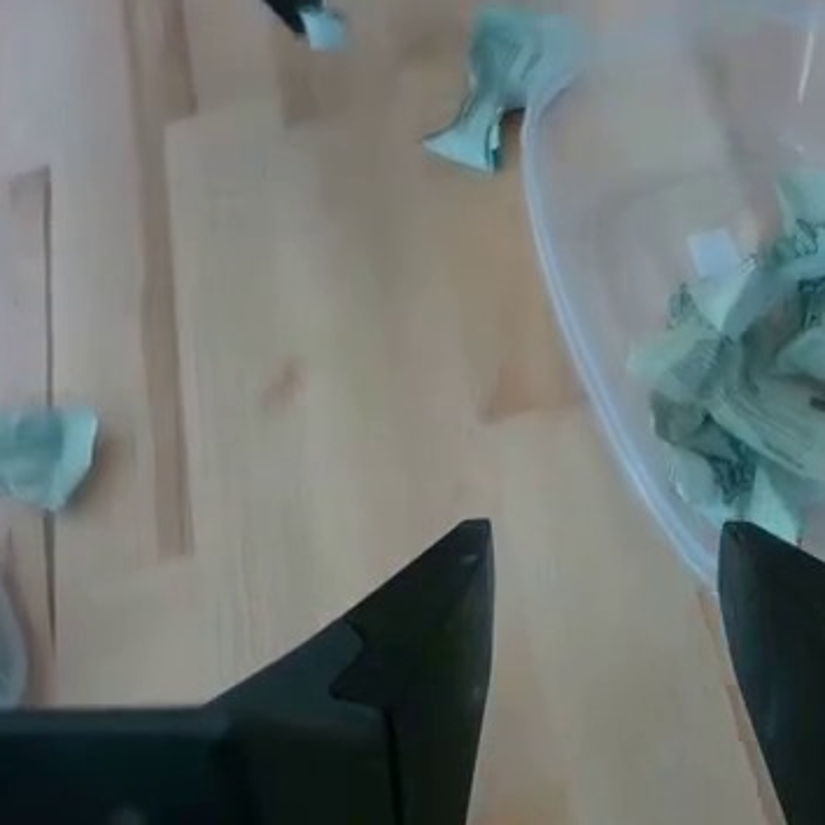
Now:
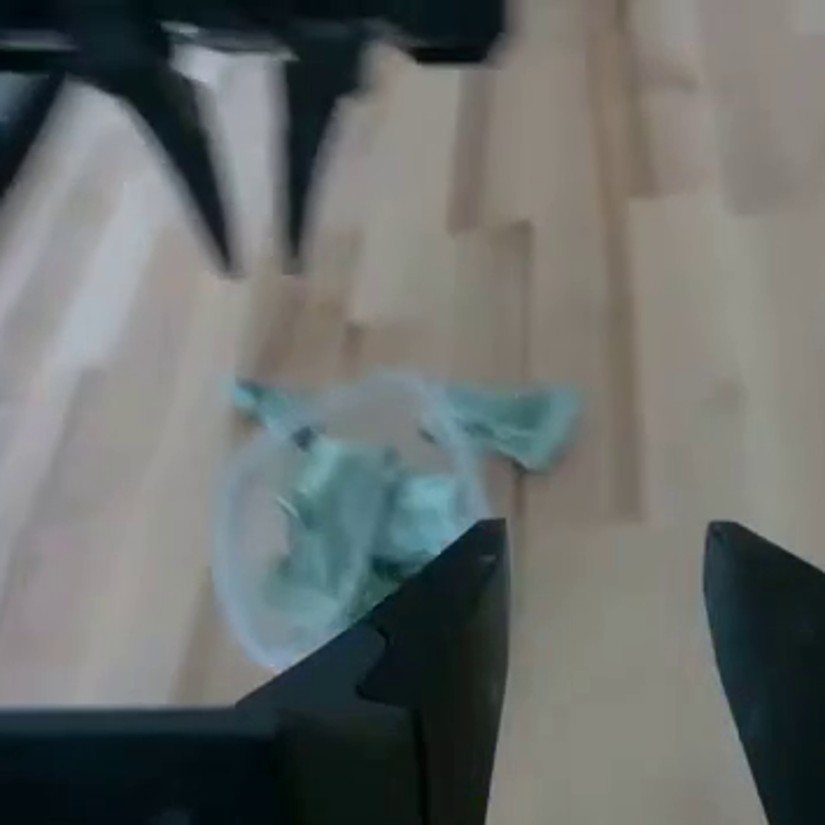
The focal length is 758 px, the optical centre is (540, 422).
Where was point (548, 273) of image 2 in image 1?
[71, 240]
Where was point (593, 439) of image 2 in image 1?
[129, 457]
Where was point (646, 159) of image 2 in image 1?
[186, 67]
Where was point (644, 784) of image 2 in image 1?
out of view
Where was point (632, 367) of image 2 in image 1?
[173, 353]
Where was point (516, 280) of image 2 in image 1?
[33, 255]
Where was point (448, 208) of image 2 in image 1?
out of view
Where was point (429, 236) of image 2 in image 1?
out of view
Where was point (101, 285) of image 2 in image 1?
out of view
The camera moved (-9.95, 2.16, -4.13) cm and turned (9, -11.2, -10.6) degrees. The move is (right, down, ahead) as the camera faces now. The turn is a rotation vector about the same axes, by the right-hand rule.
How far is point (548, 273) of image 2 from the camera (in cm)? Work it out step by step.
In image 1: (71, 240)
Lens distortion: small
Without the rotation = (71, 240) rotated by (-9, 11.2, 10.6) degrees = (291, 312)
Disparity in x = 291 − 548 = -257 px
Pixels from centre = 291 − 540 = -249 px
Depth = (focal length × move right − pixels from centre × move ahead) ÷ disparity = (758 × (-9.95) − (-249) × (-4.13)) ÷ (-257) = (-7542.1 − 1028.37) ÷ (-257) = -8570.47 ÷ (-257) = 33.3 cm
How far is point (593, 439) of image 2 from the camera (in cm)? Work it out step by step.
In image 1: (129, 457)
Lens distortion: small
Without the rotation = (129, 457) rotated by (-9, 11.2, 10.6) degrees = (290, 511)
Disparity in x = 290 − 593 = -303 px
Pixels from centre = 290 − 540 = -250 px
Depth = (focal length × move right − pixels from centre × move ahead) ÷ disparity = (758 × (-9.95) − (-250) × (-4.13)) ÷ (-303) = (-7542.1 − 1032.5) ÷ (-303) = -8574.6 ÷ (-303) = 28.3 cm
